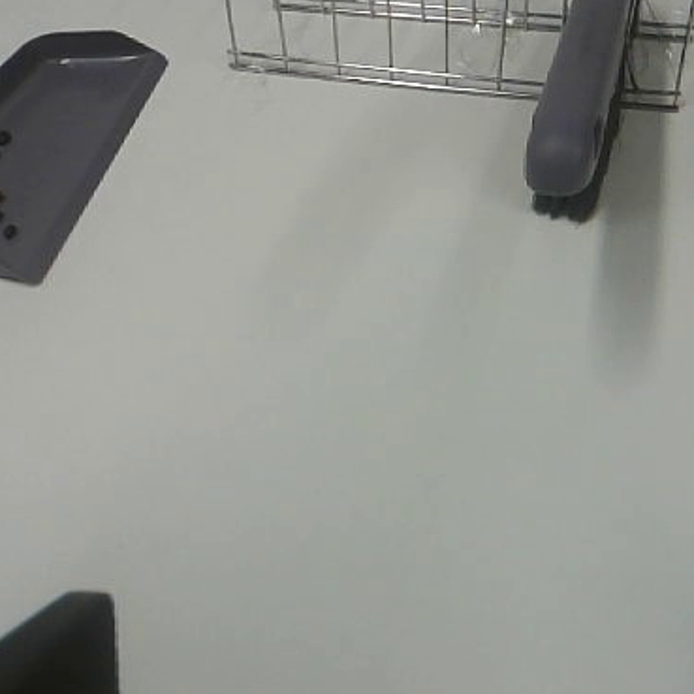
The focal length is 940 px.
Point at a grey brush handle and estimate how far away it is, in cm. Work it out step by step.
Location: (585, 72)
Edge pixels: (546, 82), (610, 99)
Size in the image = sqrt((610 - 546)^2 + (99 - 82)^2) = 66 px
Actual size ≈ 2.9 cm
Distance from the camera = focal length * actual size / size in the image = 940 * 2.9 / 66 = 41.3 cm
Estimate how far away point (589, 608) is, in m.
0.38
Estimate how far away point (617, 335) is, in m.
0.47
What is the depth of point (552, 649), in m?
0.37
